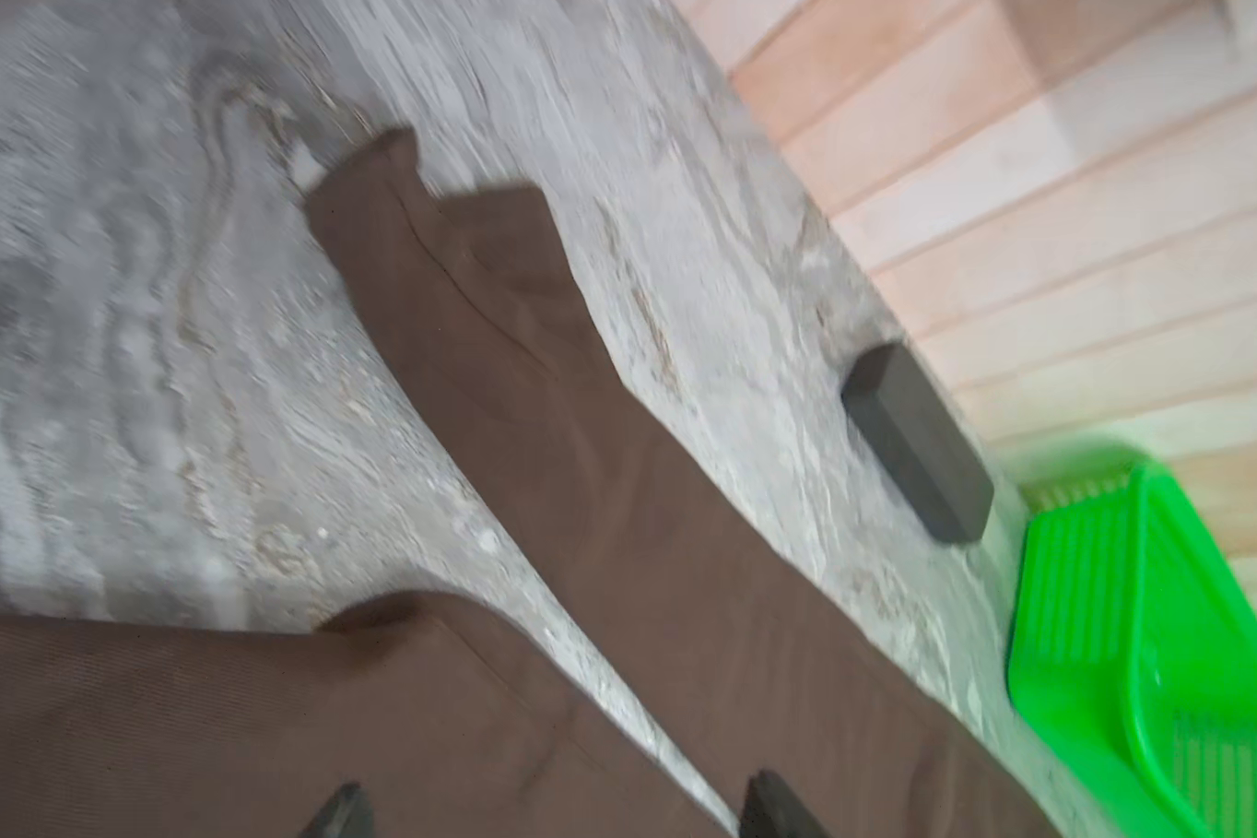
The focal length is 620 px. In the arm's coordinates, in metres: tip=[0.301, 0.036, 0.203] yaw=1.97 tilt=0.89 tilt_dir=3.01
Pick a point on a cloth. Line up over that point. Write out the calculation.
Cloth: pixel (74, 797)
Going straight down, the gripper lands at: (310, 715)
Offset right in the picture ≈ -0.068 m
Offset up in the picture ≈ -0.020 m
Picture right, in the arm's axes = (cos(yaw), sin(yaw)) = (cos(1.97), sin(1.97)) = (-0.389, 0.921)
Picture up, in the arm's axes = (-sin(yaw), cos(yaw)) = (-0.921, -0.389)
Move = offset right * picture right + offset up * picture up = -0.068 * (-0.389, 0.921) + (-0.020) * (-0.921, -0.389) = (0.045, -0.055) m
New position = tip + move = (0.301, 0.036) + (0.045, -0.055) = (0.346, -0.019) m
Length of the move = sqrt(0.045^2 + (-0.055)^2) = 0.071 m
Lined up before moving (within 0.02 m)? 0.071 >= 0.02, so no
